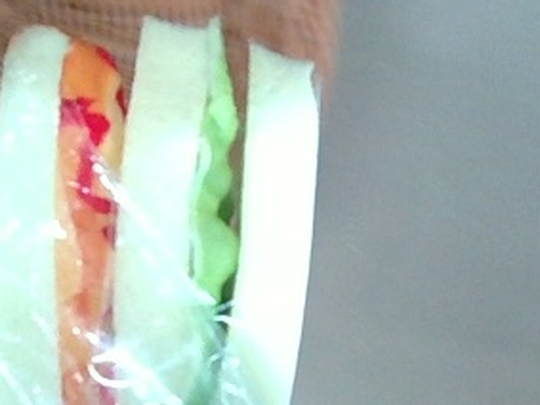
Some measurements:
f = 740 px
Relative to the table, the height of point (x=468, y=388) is 0.0in.
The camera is 12.9in above the table.
